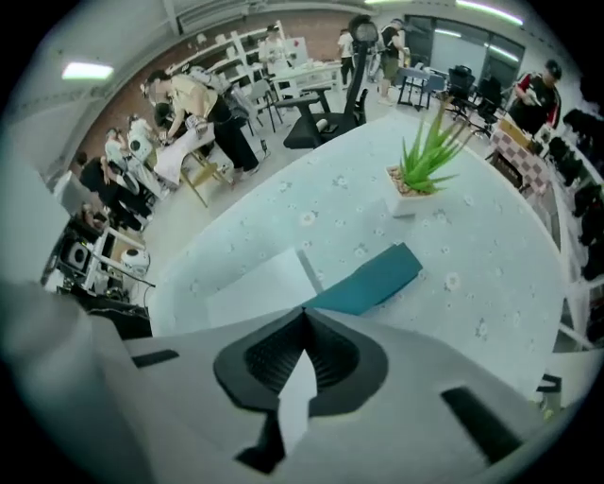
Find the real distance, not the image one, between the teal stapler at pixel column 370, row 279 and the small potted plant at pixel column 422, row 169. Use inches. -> 4 inches.
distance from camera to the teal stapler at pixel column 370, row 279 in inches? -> 4 inches.
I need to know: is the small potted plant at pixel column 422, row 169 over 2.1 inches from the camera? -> Yes.
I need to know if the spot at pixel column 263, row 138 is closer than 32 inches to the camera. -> No.
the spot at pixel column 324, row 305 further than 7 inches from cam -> No.
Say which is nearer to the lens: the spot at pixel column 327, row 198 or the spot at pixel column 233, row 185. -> The spot at pixel column 327, row 198.
